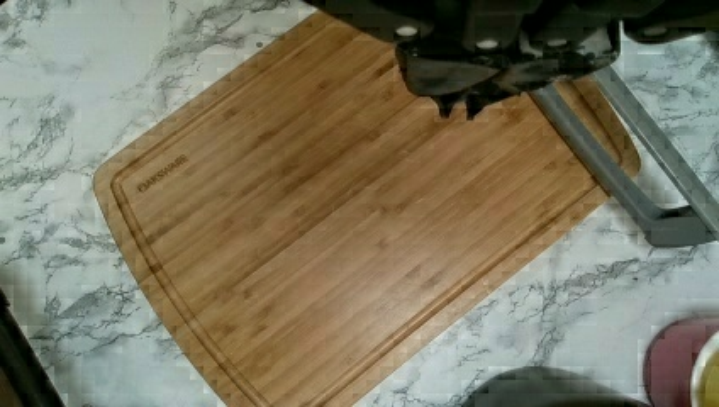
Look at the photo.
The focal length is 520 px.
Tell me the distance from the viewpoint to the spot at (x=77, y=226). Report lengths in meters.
0.455 meters.

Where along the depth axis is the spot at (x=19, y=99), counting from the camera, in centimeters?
47.7 centimeters.

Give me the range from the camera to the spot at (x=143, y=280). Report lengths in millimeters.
444 millimeters.

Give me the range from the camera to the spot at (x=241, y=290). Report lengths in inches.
17.4 inches.

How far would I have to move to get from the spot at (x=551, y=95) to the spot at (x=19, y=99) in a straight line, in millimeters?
475 millimeters.

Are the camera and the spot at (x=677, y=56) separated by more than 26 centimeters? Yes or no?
Yes.

